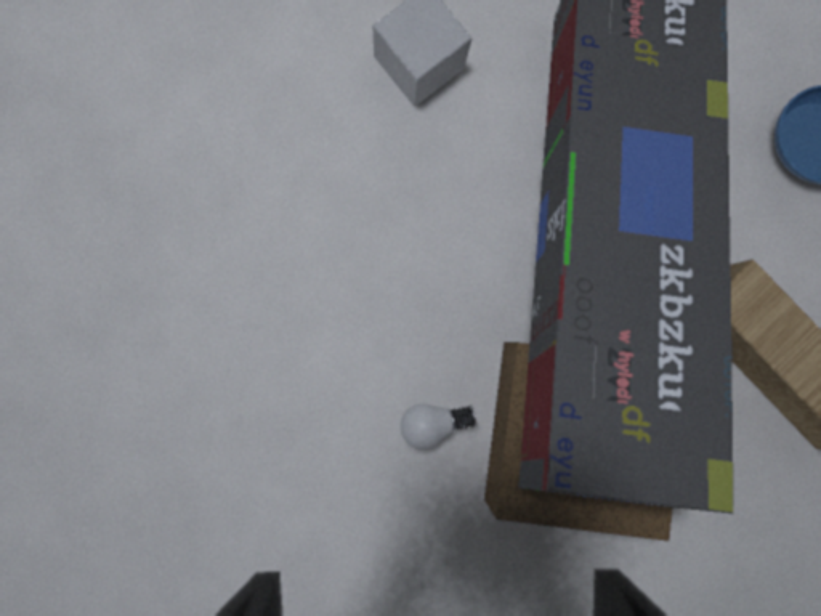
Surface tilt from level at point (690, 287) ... 12°
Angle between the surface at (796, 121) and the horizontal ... 1°
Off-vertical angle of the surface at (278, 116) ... 90°
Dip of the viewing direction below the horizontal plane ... 86°
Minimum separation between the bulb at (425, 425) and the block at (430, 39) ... 15.3cm
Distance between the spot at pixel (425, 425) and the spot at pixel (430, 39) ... 18.3cm
